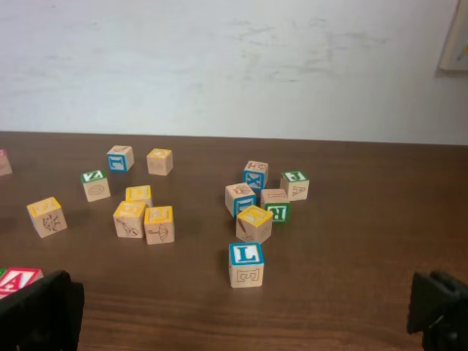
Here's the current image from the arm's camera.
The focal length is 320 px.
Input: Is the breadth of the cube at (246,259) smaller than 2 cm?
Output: nope
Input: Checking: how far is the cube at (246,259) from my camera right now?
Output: 29.5 cm or so.
